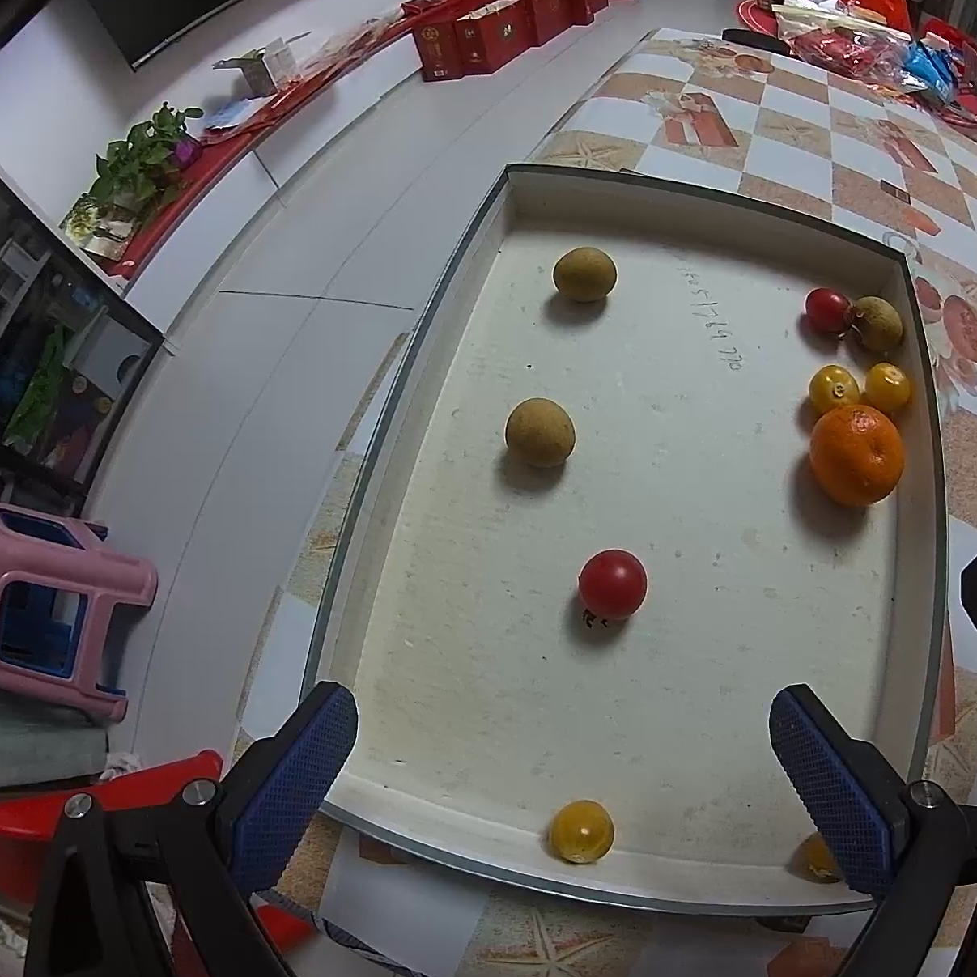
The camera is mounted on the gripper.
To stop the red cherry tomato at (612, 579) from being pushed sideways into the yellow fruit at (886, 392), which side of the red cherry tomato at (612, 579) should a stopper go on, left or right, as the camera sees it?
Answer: right
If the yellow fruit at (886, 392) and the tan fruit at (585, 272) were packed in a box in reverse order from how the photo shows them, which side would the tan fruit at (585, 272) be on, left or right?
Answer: right
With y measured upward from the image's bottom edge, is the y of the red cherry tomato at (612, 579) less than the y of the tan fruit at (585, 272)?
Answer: yes
